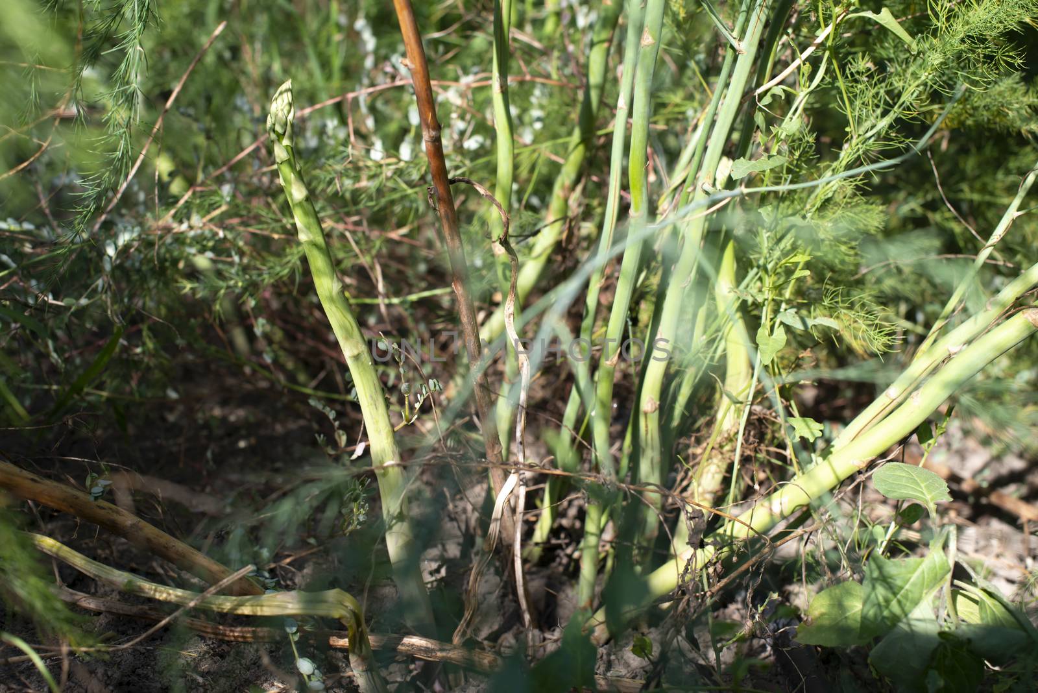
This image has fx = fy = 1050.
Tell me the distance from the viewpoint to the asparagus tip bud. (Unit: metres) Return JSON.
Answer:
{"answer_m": 0.420}
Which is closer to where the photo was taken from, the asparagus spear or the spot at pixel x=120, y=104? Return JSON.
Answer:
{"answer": "asparagus spear"}
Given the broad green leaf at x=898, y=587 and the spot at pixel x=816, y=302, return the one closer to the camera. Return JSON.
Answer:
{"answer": "broad green leaf at x=898, y=587"}
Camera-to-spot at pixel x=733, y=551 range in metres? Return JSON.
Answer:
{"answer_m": 0.518}
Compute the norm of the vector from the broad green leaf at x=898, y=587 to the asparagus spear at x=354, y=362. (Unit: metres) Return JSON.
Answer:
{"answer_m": 0.262}
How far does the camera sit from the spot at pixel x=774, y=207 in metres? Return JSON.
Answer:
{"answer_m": 0.519}
